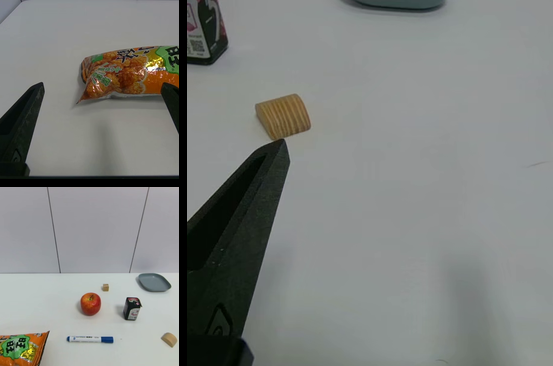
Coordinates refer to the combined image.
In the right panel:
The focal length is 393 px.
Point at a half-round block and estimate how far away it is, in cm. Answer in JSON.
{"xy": [283, 116], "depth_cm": 27.8}
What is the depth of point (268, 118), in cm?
27.4
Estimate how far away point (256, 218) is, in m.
0.092
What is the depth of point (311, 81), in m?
0.338
